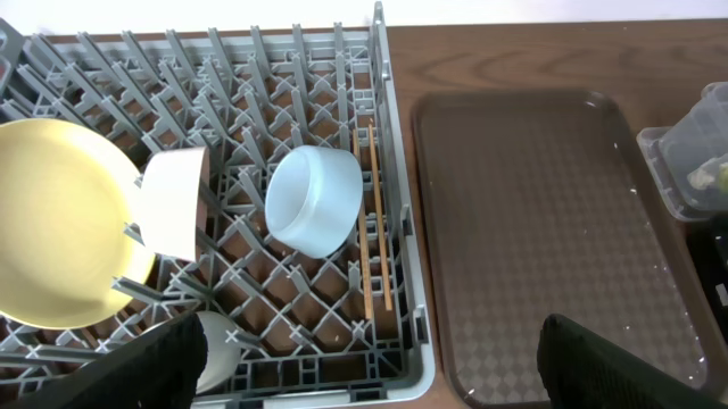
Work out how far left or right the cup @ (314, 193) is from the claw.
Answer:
46 millimeters left
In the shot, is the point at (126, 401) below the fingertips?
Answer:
yes
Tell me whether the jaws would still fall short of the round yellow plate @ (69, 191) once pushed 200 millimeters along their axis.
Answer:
yes
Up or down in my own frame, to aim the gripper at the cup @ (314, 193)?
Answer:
down
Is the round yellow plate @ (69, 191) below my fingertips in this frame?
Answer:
no
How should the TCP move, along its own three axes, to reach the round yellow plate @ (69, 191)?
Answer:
280 millimeters left, then 68 millimeters down, then 243 millimeters forward
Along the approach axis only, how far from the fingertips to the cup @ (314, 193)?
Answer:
~231 millimeters
